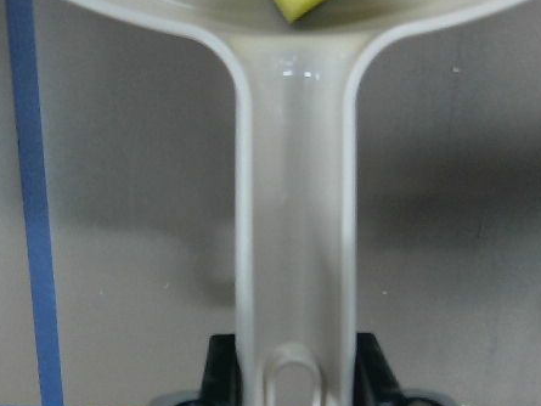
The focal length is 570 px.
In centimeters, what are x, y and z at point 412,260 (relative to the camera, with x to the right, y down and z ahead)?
(5.7, 2.3, 23.0)

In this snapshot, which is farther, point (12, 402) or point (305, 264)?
point (12, 402)

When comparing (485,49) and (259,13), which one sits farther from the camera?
(485,49)

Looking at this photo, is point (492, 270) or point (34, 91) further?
point (492, 270)

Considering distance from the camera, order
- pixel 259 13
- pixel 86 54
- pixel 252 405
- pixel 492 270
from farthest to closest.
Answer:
pixel 492 270
pixel 86 54
pixel 259 13
pixel 252 405

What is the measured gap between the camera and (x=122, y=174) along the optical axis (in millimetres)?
219

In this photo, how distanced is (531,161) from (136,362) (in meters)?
0.179

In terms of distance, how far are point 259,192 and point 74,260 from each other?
117 millimetres

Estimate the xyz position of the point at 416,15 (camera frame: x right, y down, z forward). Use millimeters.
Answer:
(47, -61, 187)

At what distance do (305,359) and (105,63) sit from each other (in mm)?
132

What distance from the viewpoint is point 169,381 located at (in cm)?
24.0

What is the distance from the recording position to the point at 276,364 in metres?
0.144

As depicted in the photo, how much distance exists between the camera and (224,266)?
0.229 m

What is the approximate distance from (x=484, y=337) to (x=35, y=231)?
18.9cm

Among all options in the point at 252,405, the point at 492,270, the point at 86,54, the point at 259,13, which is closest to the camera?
the point at 252,405

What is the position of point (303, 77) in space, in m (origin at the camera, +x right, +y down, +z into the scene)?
(0.008, -0.032, 0.149)

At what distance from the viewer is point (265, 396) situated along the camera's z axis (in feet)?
0.470

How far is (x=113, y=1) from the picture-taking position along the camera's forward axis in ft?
0.539

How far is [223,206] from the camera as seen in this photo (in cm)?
22.3

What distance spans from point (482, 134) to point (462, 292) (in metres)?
0.064

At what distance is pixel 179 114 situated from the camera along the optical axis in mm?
214

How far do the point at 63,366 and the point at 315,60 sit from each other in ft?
0.562

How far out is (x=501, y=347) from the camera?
24.0cm
